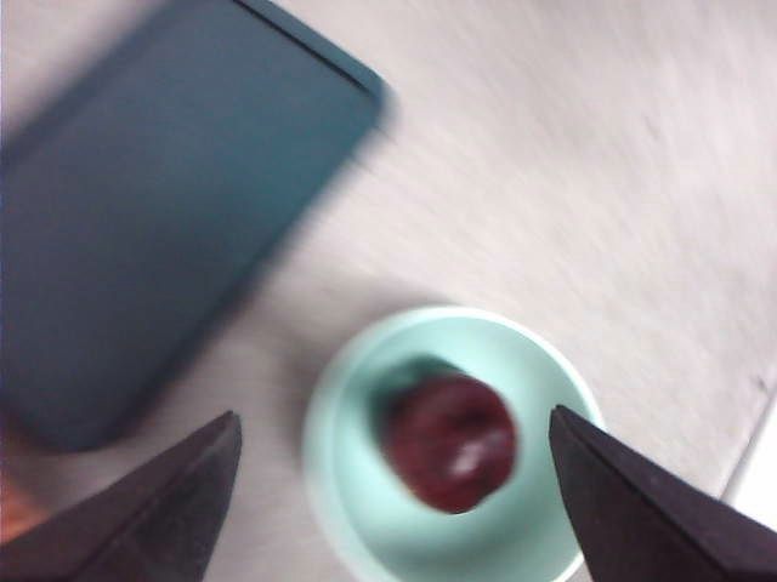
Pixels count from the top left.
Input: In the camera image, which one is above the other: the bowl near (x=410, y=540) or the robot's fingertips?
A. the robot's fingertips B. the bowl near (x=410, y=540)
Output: A
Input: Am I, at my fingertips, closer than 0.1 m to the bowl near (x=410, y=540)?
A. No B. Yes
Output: A
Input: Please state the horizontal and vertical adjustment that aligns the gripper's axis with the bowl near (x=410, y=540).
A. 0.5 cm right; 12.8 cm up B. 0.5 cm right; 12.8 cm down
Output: B
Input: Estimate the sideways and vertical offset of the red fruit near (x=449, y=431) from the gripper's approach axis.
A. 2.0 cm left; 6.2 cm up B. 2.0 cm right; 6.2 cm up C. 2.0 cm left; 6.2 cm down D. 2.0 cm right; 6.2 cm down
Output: D
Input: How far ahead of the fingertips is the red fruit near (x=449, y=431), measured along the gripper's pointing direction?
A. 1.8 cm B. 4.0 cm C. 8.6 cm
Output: C
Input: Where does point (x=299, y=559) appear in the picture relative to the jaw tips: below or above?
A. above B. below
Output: B
